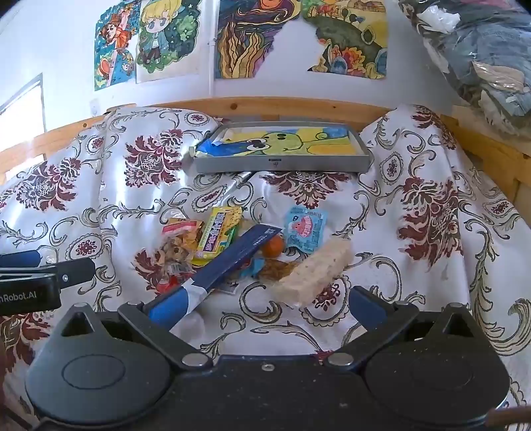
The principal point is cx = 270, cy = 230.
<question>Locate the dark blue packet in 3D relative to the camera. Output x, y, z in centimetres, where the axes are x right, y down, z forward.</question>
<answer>(-4.3, 3.6, 30.0)</answer>
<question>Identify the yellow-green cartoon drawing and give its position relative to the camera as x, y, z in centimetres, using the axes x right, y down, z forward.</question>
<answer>(3.7, -20.3, 58.5)</answer>
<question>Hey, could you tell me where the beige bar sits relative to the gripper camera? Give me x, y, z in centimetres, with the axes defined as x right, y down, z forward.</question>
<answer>(5.2, 4.7, 26.5)</answer>
